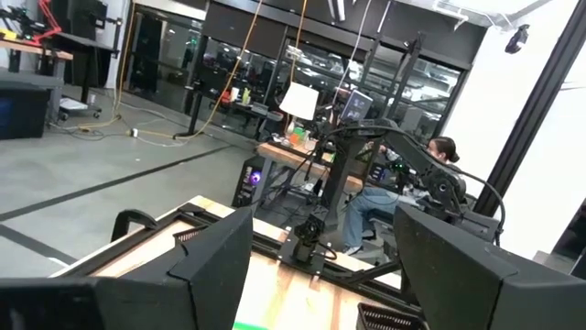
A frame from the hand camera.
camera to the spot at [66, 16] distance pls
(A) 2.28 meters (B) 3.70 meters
B
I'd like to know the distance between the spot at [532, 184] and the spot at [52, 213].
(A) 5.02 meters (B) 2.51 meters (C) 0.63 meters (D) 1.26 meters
A
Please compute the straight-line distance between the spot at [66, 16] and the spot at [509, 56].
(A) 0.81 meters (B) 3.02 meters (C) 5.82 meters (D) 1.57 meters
C
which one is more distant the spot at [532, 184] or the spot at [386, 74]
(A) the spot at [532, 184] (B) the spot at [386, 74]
B
